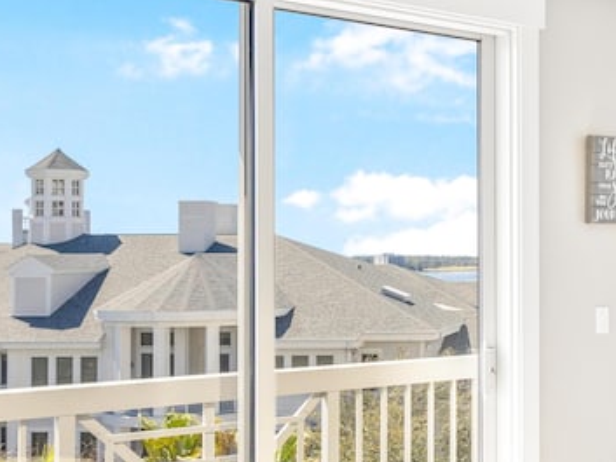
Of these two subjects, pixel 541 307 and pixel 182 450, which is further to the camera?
pixel 541 307

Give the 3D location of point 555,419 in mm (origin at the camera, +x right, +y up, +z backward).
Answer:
(988, -752, -4035)

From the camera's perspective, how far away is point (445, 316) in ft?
12.7

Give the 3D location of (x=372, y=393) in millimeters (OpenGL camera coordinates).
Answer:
(233, -587, -3712)

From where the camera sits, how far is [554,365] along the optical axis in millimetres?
4043

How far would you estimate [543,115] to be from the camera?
405cm

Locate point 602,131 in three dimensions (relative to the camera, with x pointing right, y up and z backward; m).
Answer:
(1.22, 0.41, -4.23)

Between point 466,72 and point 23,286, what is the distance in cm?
187

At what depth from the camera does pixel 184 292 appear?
331cm

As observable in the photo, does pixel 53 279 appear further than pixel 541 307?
No

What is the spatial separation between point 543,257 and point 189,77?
1579 mm

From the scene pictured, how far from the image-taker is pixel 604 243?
4.21m

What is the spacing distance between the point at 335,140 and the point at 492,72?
797 mm

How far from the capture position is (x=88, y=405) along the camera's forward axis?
10.3ft

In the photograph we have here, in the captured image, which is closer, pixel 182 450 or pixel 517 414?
pixel 182 450

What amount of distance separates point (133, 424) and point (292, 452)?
1.95 feet

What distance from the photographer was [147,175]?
3249mm

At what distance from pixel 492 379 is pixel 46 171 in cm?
186

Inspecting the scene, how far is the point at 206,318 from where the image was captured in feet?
11.0

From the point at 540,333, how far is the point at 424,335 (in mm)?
502

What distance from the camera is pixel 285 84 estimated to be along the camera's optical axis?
11.6ft
